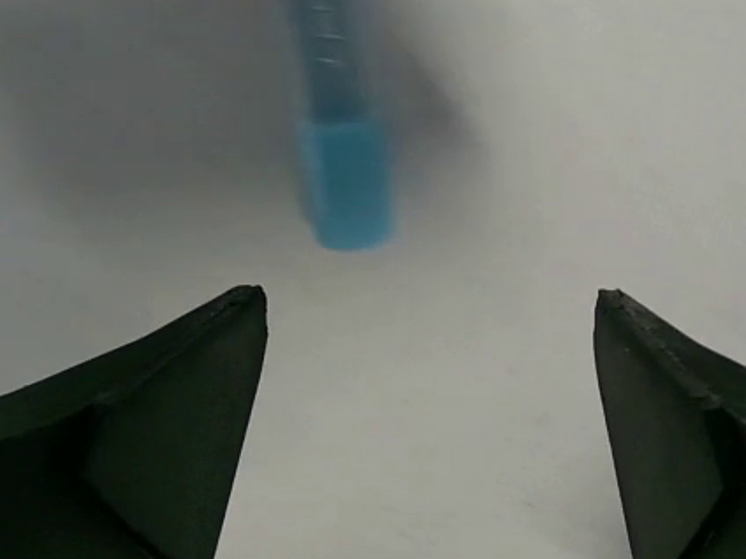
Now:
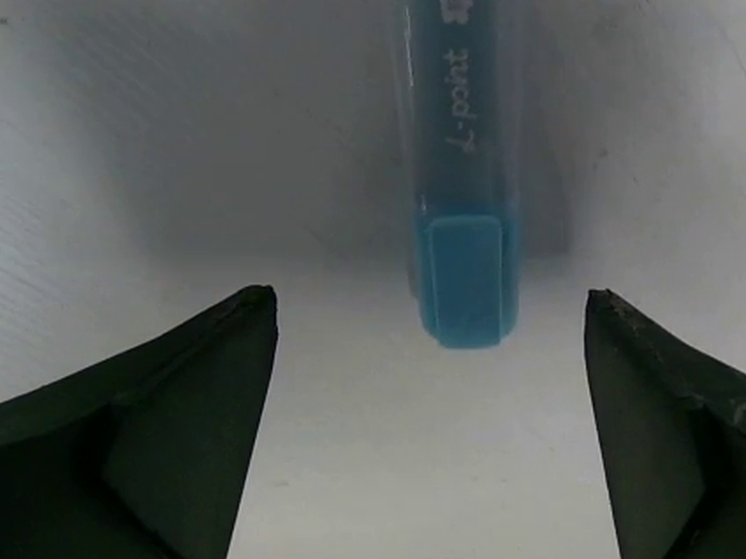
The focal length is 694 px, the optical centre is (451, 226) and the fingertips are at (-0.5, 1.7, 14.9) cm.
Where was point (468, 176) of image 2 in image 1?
[342, 91]
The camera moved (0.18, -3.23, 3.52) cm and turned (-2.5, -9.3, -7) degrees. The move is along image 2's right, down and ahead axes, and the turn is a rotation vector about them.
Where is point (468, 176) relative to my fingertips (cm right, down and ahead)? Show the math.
Same point in image 1: (342, 91)
Lens distortion: small
Without the rotation = (342, 91) rotated by (2.5, 9.3, 7) degrees = (474, 55)
Disparity in y = 55 − 176 = -121 px
Pixels from centre = 55 − 226 = -171 px
Depth = (focal length × move down − pixels from centre × move ahead) ÷ disparity = (694 × (-3.23) − (-171) × 3.52) ÷ (-121) = (-2241.62 − (-601.92)) ÷ (-121) = -1639.7 ÷ (-121) = 13.6 cm
Right of the camera = (x − centre x) × depth ÷ focal length = (468 − 451) × 13.6 ÷ 694 = 0.3 cm
Down from the camera = (y − centre y) × depth ÷ focal length = (176 − 226) × 13.6 ÷ 694 = -1.0 cm
From the fingertips = (right, down, depth) − fingertips = (0.3, -1.0, 13.6) − (-0.5, 1.7, 14.9) = (0.8, -2.7, -1.3) cm
Between the fingers? no
